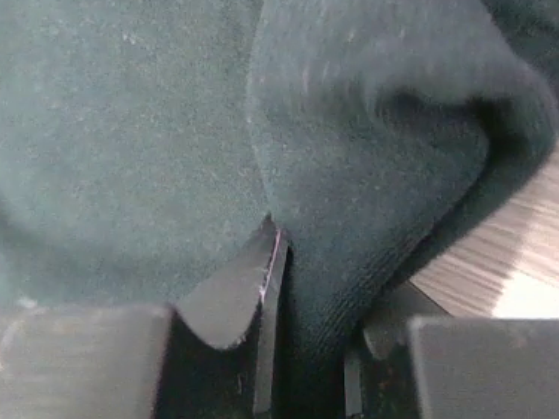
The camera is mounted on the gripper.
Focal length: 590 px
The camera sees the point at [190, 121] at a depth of 8 inches.
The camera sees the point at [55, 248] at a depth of 10 inches.
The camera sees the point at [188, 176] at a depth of 8 inches.
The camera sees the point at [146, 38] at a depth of 8 inches.
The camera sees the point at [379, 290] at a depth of 4 inches.
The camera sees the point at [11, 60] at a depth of 9 inches.
